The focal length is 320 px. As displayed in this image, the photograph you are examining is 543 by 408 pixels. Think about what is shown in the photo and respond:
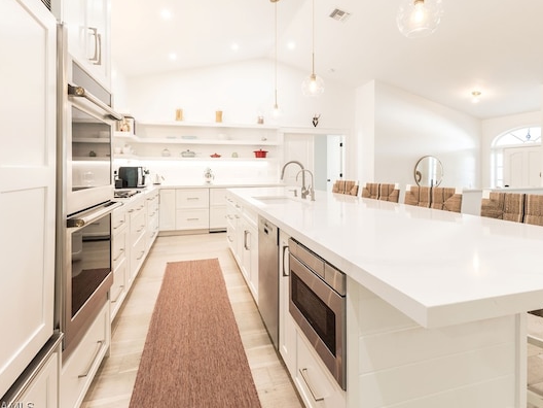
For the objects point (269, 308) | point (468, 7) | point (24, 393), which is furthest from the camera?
point (468, 7)

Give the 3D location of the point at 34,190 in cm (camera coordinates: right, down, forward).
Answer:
(-75, -5, 107)

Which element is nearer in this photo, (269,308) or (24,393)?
(24,393)

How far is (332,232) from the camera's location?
125 centimetres

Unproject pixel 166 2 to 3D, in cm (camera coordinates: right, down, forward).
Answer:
(-128, -247, 396)

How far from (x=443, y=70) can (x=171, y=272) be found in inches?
220

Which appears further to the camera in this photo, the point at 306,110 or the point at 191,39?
the point at 306,110

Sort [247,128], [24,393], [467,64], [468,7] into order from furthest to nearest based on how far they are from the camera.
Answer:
[247,128] > [467,64] > [468,7] > [24,393]

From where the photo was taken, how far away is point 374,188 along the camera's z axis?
12.1 feet

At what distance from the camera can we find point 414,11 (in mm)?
2046

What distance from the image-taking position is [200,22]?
461 centimetres

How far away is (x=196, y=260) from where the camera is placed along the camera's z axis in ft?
13.6

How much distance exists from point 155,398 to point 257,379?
0.50m

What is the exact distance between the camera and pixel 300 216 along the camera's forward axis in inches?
66.9

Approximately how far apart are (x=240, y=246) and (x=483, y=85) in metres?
5.61

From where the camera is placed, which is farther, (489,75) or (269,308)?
(489,75)

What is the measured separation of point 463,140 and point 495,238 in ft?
24.0

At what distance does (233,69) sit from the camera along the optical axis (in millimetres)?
6655

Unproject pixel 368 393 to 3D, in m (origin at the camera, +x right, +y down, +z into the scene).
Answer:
(0.28, 0.54, 0.89)

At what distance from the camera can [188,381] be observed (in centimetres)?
170

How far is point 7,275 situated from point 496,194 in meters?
2.27

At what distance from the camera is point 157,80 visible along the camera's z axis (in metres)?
6.31

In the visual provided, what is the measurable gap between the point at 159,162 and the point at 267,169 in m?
2.18
